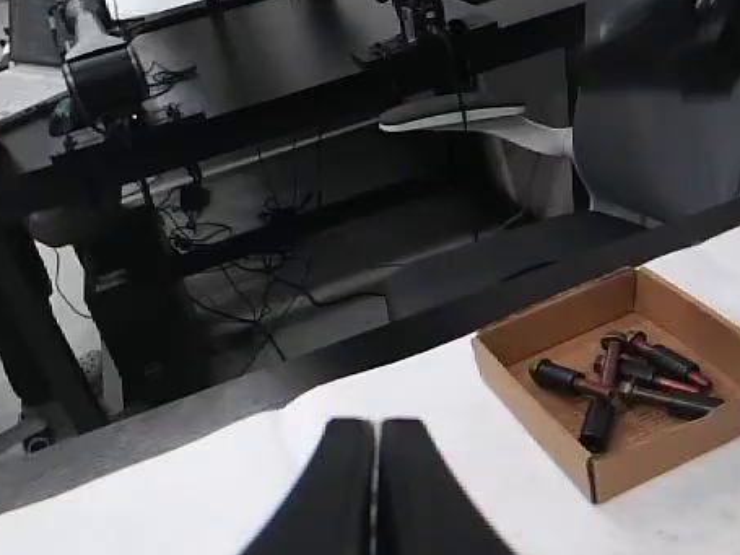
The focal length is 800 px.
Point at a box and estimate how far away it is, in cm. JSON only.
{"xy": [659, 456], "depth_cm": 50.0}
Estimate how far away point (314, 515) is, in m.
0.09
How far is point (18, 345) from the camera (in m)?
1.60
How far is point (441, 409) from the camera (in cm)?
60.2
